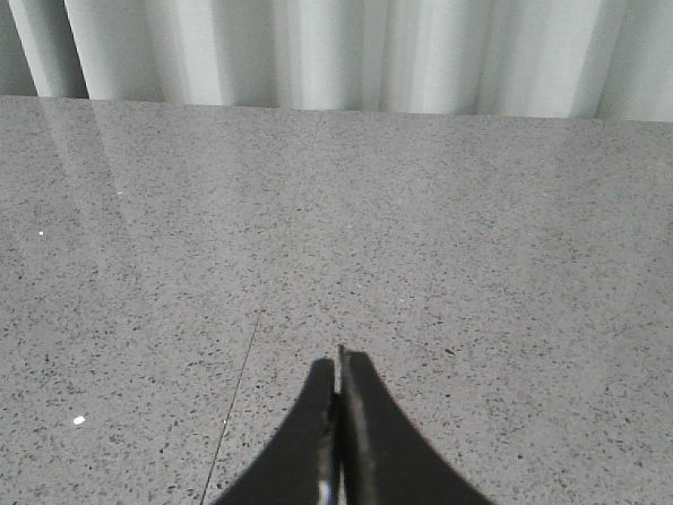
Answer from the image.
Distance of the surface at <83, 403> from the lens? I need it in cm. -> 31.3 centimeters
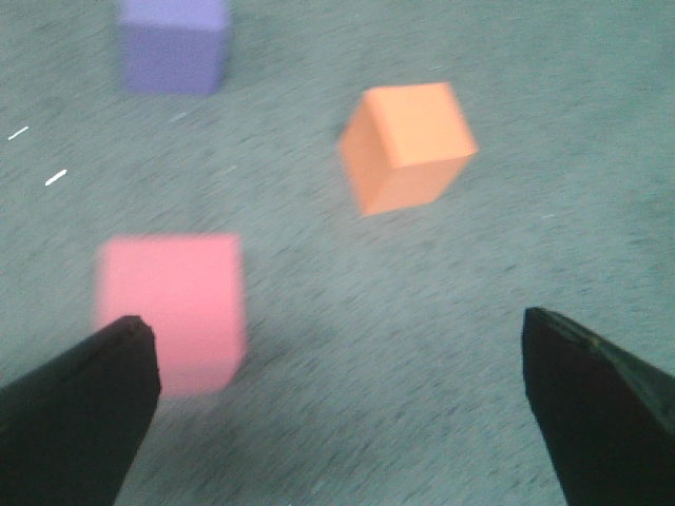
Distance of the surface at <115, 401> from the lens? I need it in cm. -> 8.3 centimeters
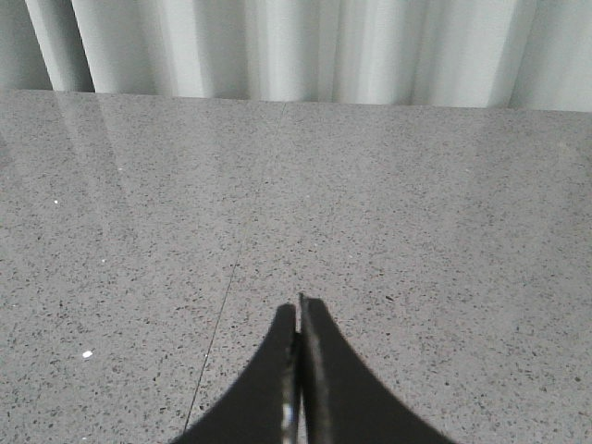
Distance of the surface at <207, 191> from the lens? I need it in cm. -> 45.7 centimeters
